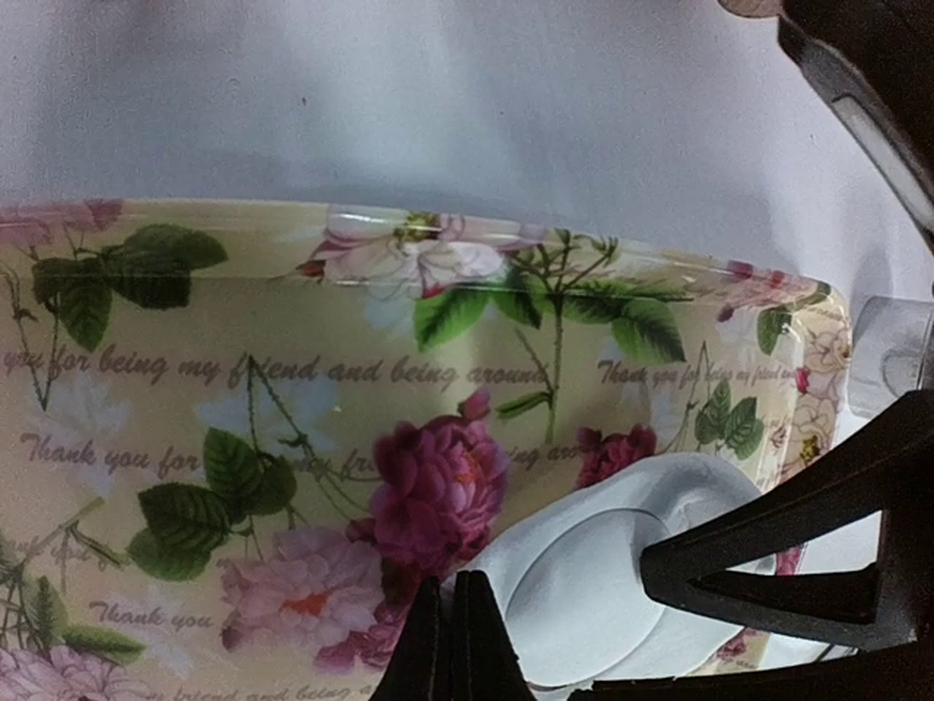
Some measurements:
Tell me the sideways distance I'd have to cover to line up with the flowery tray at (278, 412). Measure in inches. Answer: left by 1.2
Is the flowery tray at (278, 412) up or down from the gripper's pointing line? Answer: up
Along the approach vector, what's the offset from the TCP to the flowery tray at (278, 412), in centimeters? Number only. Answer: 0.6
